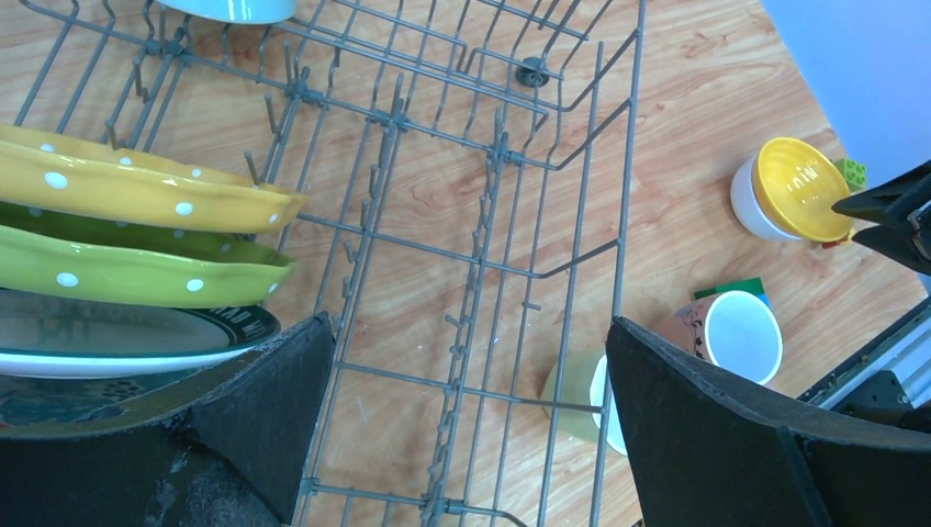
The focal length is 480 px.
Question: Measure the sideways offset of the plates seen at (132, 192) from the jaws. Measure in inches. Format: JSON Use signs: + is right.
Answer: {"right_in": -5.7}

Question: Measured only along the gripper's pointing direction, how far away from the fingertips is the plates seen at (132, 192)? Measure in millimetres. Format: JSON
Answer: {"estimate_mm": 71}

